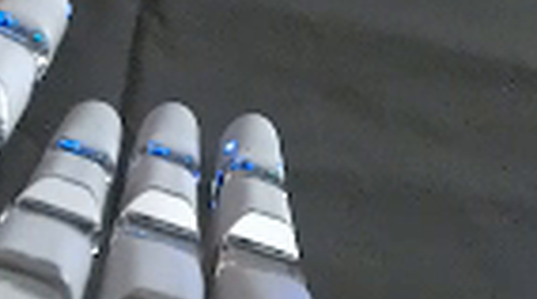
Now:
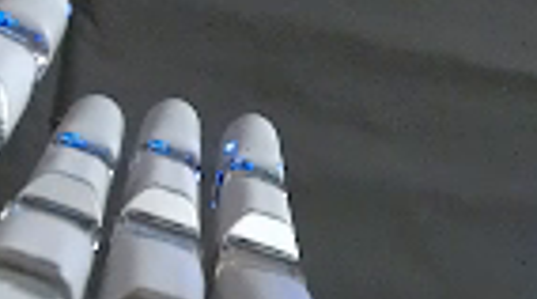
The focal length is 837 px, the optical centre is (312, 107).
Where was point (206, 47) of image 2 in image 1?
[271, 49]
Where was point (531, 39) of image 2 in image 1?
out of view
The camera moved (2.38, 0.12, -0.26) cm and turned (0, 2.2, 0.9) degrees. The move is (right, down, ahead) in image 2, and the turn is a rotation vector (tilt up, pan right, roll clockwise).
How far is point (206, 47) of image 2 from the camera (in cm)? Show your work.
Match in image 1: (271, 49)
Lens distortion: small
Without the rotation = (271, 49) rotated by (0, -2.2, -0.9) degrees = (238, 50)
Shift in x = 238 − 206 = 32 px
Pixels from centre = 238 − 312 = -74 px
Depth = (focal length × move right − pixels from centre × move ahead) / shift = (837 × 2.38 − (-74) × (-0.26)) / 32 = (1992.06 − 19.24) / 32 = 1972.82 / 32 = 61.7 cm
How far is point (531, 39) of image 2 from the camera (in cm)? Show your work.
Match in image 1: out of view, so can't triangulate
Estimated depth ≈ 70.6 cm
